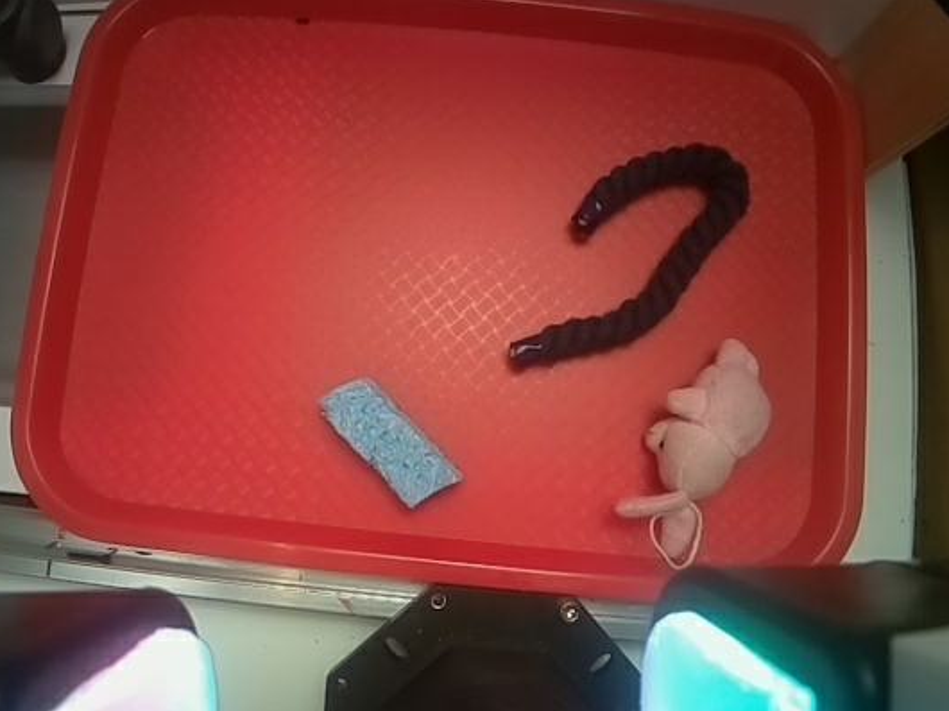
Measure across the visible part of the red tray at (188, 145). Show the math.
Real size ≈ 41.5 cm
Edges: (42, 244), (864, 322)
Apparent size = √((864 - 42)² + (322 - 244)²) = 826 px
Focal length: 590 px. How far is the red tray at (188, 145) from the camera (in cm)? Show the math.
Distance = focal length × real size / apparent size = 590 × 41.5 / 826 = 29.6 cm
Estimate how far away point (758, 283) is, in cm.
29.6
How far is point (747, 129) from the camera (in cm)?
30.3
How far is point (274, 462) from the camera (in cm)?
29.2
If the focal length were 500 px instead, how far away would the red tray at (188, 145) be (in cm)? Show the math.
Distance = focal length × real size / apparent size = 500 × 41.5 / 826 = 25.1 cm
